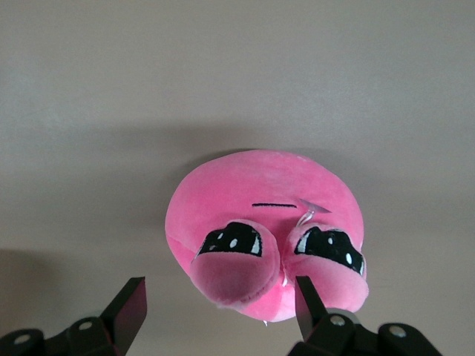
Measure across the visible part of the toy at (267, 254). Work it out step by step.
Real size: about 15.1 cm
Edge pixels: (254, 150), (276, 321)
Size in the image = sqrt((276 - 254)^2 + (321 - 150)^2) = 172 px
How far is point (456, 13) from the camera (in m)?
0.296
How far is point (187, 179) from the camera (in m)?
0.275
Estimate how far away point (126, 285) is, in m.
0.140
